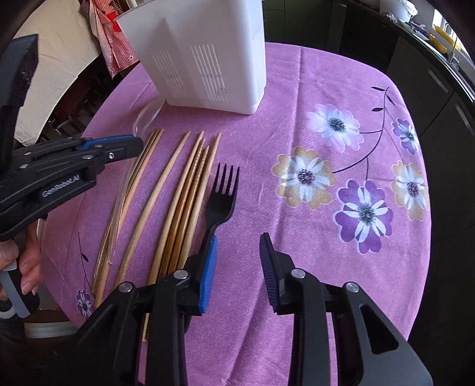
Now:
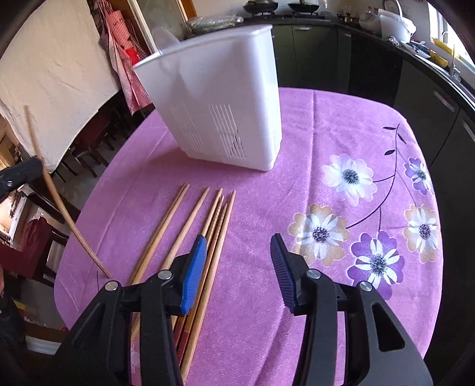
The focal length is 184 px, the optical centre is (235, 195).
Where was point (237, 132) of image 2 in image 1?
[220, 75]
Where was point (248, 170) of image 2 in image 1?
[230, 114]
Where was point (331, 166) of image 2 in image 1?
[316, 113]
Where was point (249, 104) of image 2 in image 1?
[233, 43]
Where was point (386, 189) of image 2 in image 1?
[373, 142]
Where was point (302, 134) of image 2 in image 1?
[287, 83]
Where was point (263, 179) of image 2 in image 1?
[245, 122]
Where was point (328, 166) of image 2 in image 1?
[314, 113]
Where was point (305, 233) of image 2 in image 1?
[290, 175]
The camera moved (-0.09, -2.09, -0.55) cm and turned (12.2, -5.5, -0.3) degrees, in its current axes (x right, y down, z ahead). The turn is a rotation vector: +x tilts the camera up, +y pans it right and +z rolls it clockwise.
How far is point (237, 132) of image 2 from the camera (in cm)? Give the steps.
Same point in image 1: (220, 75)
Lens distortion: too large to triangulate
Depth ≈ 17.6 cm
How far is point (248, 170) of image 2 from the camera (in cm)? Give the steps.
Same point in image 1: (230, 114)
Lens distortion: too large to triangulate
Depth ≈ 22.8 cm
